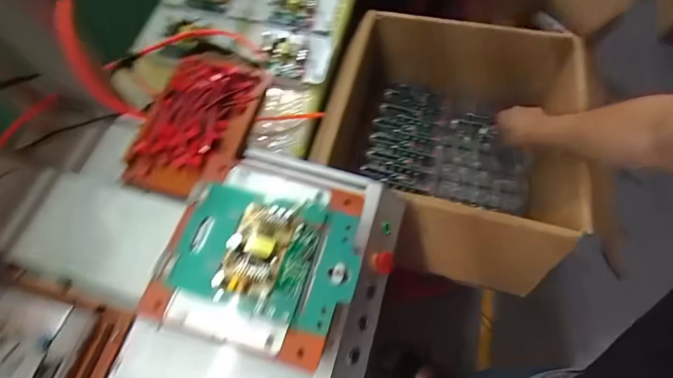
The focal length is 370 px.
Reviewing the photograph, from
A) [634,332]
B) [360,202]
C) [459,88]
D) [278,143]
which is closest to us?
[634,332]

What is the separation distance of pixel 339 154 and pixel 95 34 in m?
0.693

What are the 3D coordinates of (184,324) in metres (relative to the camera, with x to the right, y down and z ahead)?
(-0.158, 0.141, 0.387)

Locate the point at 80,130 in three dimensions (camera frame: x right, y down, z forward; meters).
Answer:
(-0.369, -0.084, 0.536)

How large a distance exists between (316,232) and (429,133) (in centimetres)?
51.6

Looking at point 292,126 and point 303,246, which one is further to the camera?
point 292,126

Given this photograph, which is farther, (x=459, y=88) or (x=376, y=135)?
(x=459, y=88)

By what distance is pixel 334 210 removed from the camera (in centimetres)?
43.5

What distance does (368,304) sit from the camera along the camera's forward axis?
47.5 centimetres

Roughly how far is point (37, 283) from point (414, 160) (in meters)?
0.670

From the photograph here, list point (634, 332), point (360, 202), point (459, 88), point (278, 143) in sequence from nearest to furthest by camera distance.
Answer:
1. point (634, 332)
2. point (360, 202)
3. point (278, 143)
4. point (459, 88)

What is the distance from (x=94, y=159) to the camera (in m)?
0.536

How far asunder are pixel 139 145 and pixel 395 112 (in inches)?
21.99

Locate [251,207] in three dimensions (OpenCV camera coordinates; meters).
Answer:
(-0.099, 0.022, 0.434)

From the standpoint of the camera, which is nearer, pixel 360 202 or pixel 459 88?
pixel 360 202

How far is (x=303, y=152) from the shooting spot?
716 millimetres

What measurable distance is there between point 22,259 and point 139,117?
23.3cm

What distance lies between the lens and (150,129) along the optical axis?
51.1 centimetres

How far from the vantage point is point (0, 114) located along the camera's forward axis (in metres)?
0.687

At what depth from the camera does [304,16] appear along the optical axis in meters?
0.805

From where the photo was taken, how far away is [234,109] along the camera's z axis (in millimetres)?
556

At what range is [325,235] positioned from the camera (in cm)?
41.6

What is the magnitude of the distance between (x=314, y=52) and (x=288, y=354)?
1.967ft
